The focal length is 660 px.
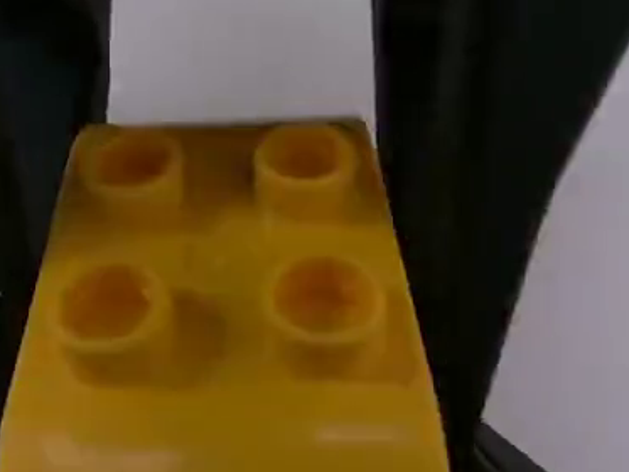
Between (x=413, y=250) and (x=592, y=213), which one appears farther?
(x=592, y=213)

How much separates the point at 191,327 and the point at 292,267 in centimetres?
1.1

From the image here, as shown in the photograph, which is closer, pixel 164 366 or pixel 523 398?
pixel 164 366

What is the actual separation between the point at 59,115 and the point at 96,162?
0.01 metres

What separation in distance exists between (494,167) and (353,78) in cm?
13.2

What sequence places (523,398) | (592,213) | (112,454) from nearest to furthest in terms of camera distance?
1. (112,454)
2. (523,398)
3. (592,213)

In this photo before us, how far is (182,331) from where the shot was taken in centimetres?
6.1

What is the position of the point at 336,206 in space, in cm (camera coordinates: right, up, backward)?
(0.2, 0.3, -7.0)

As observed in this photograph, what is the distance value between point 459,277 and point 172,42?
15.1cm

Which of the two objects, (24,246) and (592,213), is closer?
(24,246)

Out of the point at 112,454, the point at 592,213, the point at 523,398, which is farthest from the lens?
the point at 592,213

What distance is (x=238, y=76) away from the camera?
7.14 inches

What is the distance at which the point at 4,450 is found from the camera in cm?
5.5

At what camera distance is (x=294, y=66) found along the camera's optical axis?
0.19 meters

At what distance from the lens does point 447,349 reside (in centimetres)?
6.9

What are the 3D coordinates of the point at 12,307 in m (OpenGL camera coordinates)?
(-0.031, -0.007, -0.064)

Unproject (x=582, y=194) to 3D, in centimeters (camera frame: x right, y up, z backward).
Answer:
(6.1, 1.0, -15.9)

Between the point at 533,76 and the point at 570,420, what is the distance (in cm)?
8.4

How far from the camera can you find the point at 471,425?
0.253ft

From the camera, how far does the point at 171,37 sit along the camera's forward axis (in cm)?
19.3

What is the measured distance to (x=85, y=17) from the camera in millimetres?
92

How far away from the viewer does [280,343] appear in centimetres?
6.0
